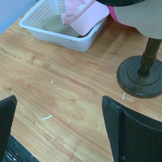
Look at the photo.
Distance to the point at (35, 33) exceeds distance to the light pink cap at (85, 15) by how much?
3.3 in
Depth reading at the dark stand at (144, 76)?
18.2 in
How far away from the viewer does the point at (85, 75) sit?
20.9 in
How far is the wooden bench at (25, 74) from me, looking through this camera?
22.7 in
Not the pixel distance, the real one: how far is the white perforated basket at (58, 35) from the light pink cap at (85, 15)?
4.7 in
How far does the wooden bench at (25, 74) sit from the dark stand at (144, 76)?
17.2 in
